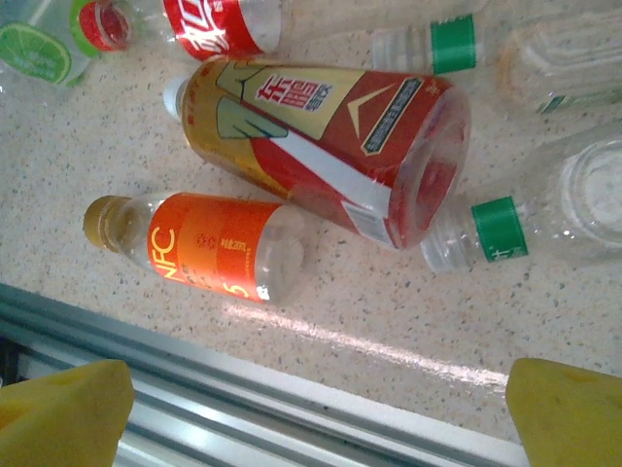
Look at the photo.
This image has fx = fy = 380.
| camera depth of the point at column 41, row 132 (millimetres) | 324 |
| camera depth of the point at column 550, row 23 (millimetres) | 152 |
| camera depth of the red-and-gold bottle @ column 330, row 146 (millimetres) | 149 |
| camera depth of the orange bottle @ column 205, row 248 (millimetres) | 205 |
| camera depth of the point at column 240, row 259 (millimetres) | 197 |
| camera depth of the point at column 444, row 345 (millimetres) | 228 |
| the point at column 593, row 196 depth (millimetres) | 150 |
